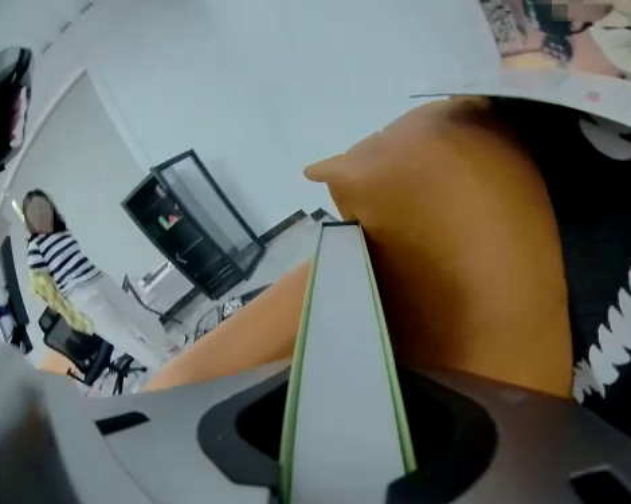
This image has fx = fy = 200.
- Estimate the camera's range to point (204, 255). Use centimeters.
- 161.8 centimeters
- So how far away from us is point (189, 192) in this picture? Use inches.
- 56.1 inches
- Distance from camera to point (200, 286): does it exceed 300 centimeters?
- no
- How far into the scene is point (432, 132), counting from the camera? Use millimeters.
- 105 millimeters
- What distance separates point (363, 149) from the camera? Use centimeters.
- 14.6 centimeters
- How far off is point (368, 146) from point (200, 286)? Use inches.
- 76.0 inches
